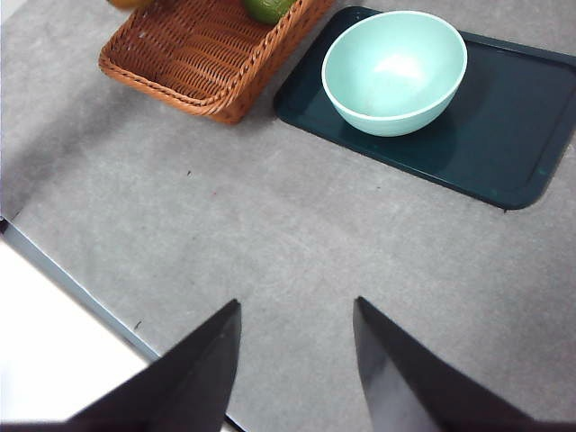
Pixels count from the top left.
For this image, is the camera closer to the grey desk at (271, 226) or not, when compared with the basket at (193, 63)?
yep
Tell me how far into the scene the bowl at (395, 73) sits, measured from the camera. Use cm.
The camera is 40 cm from the bowl at (395, 73).
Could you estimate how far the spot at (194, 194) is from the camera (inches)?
16 in.
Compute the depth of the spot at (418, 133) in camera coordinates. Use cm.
Looks like 38 cm.
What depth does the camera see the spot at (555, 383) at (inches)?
11 in, roughly.
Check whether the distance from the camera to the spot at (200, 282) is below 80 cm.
yep
